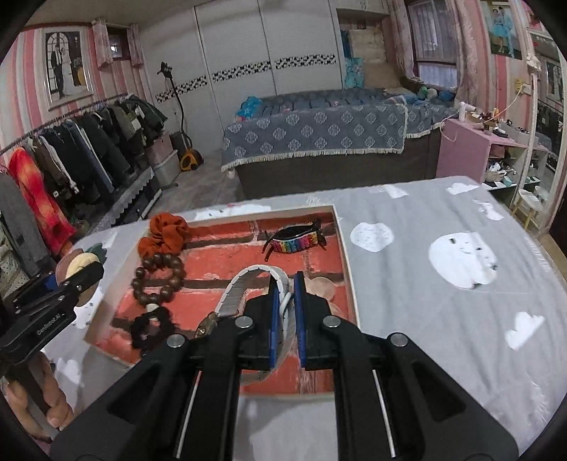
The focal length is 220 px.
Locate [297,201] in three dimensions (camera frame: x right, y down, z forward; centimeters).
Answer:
(2.6, -4.3, 38.5)

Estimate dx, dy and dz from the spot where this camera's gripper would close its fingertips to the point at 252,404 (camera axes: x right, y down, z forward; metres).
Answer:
(-0.028, 0.123, 0.016)

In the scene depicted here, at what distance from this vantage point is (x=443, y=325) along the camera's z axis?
159 millimetres

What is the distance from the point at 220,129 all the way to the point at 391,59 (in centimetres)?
298.8

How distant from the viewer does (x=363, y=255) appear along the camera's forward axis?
0.840 ft

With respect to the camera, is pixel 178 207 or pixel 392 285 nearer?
pixel 392 285

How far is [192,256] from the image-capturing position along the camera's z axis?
1.036 feet

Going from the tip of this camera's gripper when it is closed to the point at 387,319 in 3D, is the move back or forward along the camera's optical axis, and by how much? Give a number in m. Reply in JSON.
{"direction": "forward", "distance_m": 0.056}

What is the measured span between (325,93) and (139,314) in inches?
125.07

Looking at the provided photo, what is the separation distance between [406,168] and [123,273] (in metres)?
1.815

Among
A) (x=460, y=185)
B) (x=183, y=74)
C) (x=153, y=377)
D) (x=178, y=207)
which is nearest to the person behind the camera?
(x=153, y=377)

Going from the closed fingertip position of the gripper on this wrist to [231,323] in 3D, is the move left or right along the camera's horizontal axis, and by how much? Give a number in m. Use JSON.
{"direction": "left", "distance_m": 0.021}

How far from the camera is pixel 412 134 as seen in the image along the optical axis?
132.0cm

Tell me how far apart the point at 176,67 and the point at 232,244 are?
3561 mm

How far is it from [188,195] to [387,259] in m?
2.382

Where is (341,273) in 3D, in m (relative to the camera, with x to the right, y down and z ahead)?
(0.068, 0.056, 0.245)

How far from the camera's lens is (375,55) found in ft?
7.980

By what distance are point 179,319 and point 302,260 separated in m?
0.173

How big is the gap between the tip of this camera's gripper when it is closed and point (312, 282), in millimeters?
123

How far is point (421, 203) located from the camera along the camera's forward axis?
309mm

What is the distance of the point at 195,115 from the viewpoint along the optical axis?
2924mm

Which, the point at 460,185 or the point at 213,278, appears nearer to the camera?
the point at 213,278

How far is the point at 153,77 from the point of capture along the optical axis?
2.404 metres

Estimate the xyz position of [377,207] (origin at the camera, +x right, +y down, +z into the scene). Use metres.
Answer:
(0.150, -0.029, 0.325)

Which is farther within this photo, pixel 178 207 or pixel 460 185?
pixel 178 207

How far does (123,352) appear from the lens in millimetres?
189

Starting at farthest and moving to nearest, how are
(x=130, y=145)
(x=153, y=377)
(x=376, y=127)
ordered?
(x=130, y=145) → (x=376, y=127) → (x=153, y=377)
